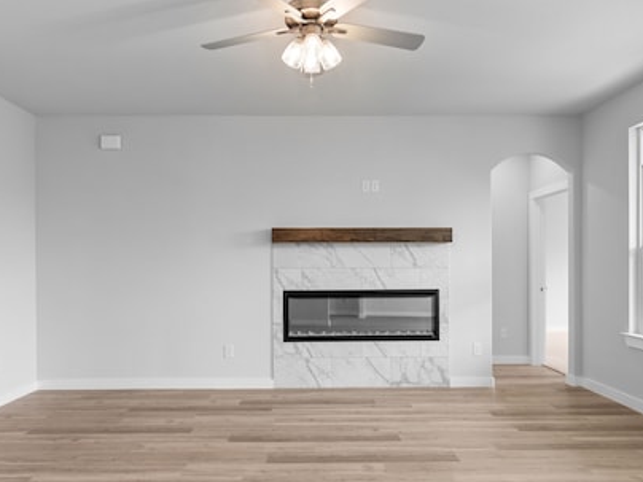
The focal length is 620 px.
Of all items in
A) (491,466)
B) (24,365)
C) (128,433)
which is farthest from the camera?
(24,365)

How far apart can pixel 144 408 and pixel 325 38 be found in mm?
3257

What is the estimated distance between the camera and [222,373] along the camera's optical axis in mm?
5714

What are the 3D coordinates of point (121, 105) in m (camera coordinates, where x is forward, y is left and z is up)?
(5.46, 1.75, 1.18)

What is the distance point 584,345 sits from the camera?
226 inches

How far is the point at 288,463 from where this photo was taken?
11.5 ft

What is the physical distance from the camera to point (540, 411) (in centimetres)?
476

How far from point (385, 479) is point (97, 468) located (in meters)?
1.62

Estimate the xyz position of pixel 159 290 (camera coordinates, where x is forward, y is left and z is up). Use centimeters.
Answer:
(575, 151, -46)

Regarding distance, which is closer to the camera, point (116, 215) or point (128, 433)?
point (128, 433)

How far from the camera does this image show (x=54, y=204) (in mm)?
5779

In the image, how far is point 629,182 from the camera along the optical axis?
16.3ft

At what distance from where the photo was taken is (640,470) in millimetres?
3363

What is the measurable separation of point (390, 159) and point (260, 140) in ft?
4.09

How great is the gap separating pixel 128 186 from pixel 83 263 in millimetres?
825

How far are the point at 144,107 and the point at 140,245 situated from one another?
4.14 feet

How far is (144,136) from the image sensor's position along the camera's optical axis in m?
5.83

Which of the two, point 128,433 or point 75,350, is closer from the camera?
point 128,433

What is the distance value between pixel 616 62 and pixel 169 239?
3.96 metres

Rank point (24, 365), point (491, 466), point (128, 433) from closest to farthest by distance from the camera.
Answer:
point (491, 466) < point (128, 433) < point (24, 365)

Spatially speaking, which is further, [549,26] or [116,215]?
[116,215]

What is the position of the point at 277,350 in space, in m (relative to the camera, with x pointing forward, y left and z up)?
(5.72, 0.41, -1.03)

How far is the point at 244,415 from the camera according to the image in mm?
4650
